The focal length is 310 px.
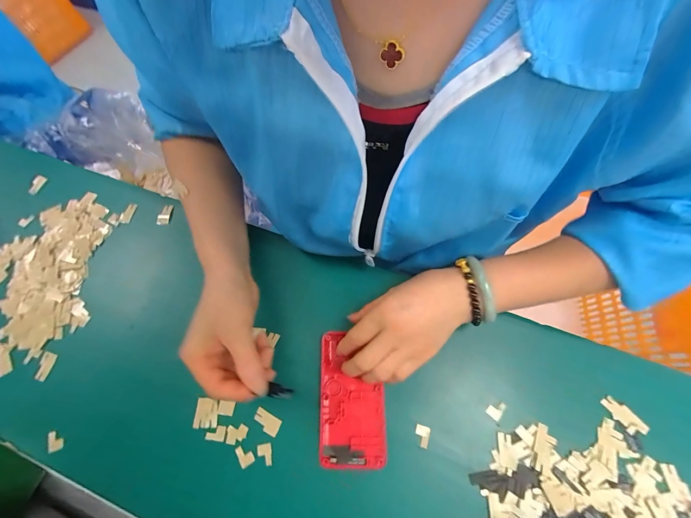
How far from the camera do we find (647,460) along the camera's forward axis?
280mm

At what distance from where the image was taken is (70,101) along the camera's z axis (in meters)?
0.709

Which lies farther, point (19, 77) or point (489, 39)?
point (19, 77)

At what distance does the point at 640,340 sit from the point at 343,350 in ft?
2.881

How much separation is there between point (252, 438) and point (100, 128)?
0.751 metres

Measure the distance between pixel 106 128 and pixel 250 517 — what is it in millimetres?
797

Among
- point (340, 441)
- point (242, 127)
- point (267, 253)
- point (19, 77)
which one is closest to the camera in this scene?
point (242, 127)

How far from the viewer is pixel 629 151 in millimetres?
190

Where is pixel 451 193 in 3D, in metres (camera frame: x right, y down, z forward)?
(0.079, -0.049, 0.230)

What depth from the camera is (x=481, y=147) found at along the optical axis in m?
0.204

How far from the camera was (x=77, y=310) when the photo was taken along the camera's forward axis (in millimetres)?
357

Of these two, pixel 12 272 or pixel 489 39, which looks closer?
pixel 489 39

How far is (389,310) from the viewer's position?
0.272 metres

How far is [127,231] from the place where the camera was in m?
0.394

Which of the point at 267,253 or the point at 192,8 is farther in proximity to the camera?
the point at 267,253

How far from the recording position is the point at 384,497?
17.47 inches

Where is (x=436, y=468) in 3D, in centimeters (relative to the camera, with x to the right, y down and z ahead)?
(13.4, 30.9, 45.6)

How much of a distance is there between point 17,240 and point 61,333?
6.00 inches

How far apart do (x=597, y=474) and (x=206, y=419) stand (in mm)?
366

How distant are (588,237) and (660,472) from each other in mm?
220

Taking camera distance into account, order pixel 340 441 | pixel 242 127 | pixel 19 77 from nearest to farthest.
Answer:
pixel 242 127
pixel 340 441
pixel 19 77

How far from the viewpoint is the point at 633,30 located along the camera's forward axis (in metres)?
0.146

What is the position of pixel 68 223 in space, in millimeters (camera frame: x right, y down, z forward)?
(-356, -45, 397)
